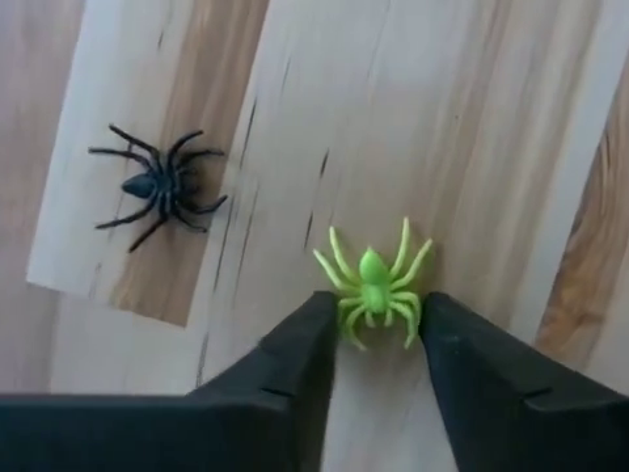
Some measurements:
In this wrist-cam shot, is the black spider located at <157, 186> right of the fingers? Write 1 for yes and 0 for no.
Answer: 0
